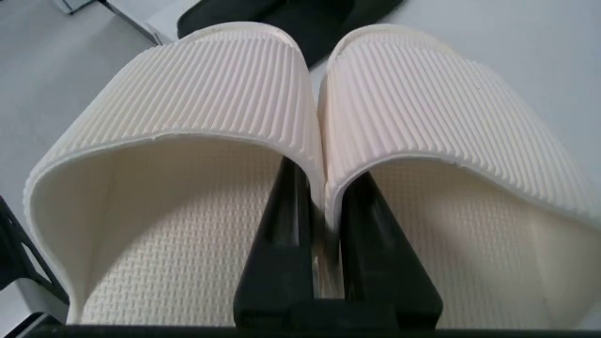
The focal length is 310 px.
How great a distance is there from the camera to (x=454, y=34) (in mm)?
304

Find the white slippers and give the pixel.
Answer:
(217, 94)

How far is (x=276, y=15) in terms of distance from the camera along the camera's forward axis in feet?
1.205

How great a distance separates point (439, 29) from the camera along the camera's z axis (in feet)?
1.023

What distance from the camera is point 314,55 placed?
13.17 inches

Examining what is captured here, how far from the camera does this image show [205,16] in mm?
341
